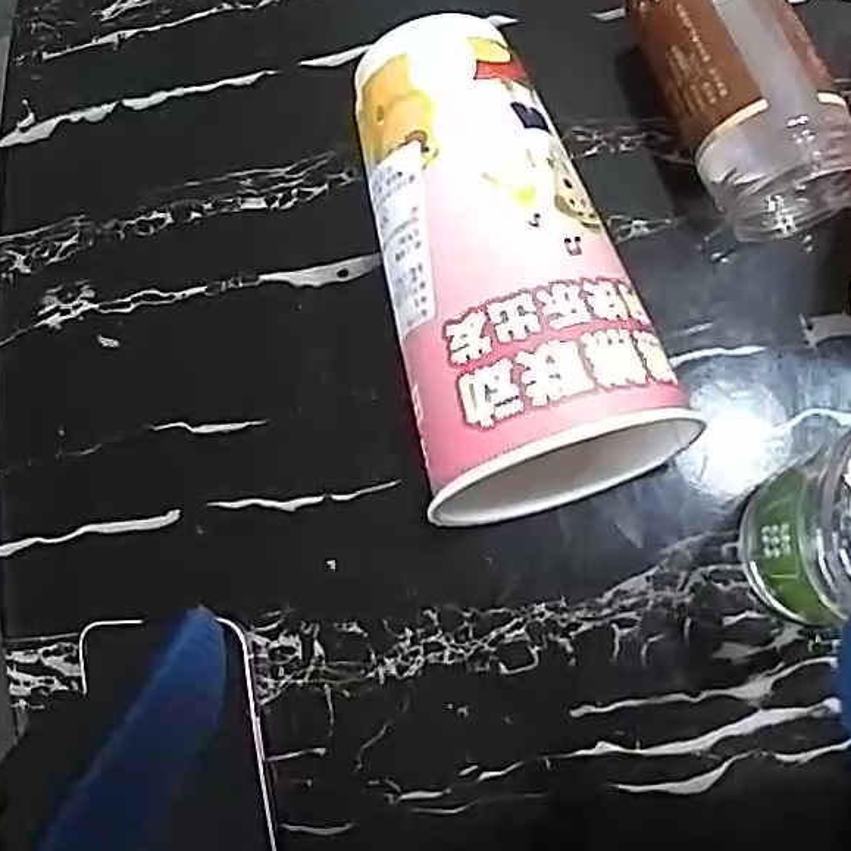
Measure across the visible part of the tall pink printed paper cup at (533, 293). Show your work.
True size ≈ 17.5 cm
Opposite edges: (484, 20), (571, 500)
Size in pixels = √((571 - 484)² + (500 - 20)²) = 488 px
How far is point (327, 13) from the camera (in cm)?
38.2
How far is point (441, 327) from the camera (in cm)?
26.5
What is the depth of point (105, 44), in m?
0.387
